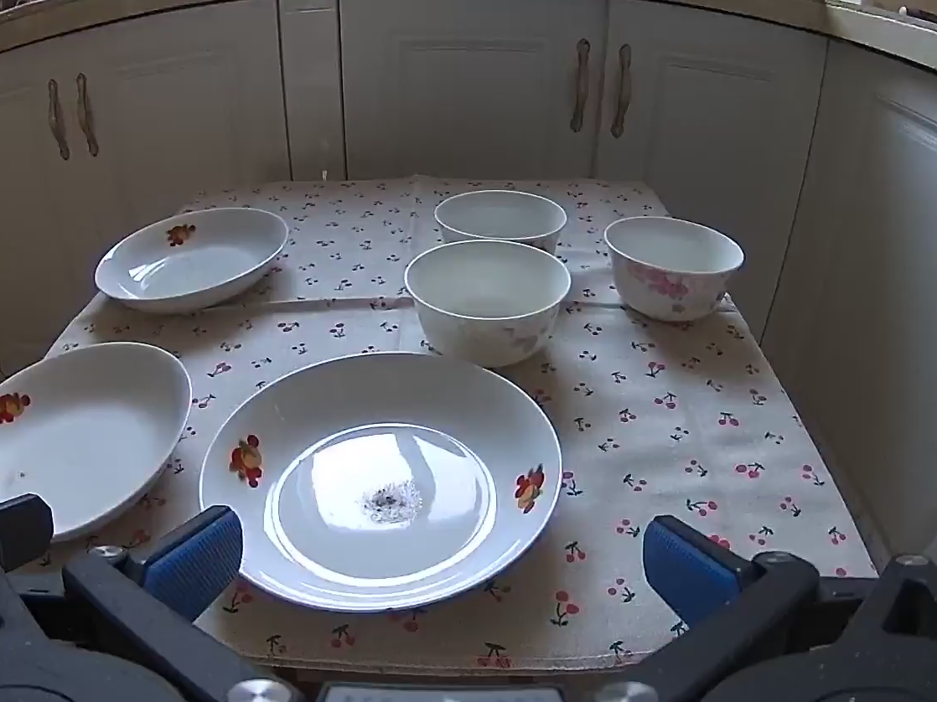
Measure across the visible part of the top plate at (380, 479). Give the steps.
Actual size ≈ 17.6 cm
Edge pixels: (199, 494), (561, 469)
Apparent size = √((561 - 199)² + (494 - 469)²) = 363 px
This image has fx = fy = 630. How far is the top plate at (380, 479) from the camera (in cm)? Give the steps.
Distance = focal length × actual size / apparent size = 630 × 17.6 / 363 = 30.5 cm
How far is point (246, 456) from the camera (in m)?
0.323
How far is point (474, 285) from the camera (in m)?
0.452
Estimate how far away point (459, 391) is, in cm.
35.7
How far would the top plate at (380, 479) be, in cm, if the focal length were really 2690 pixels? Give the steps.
Distance = focal length × actual size / apparent size = 2690 × 17.6 / 363 = 130.4 cm
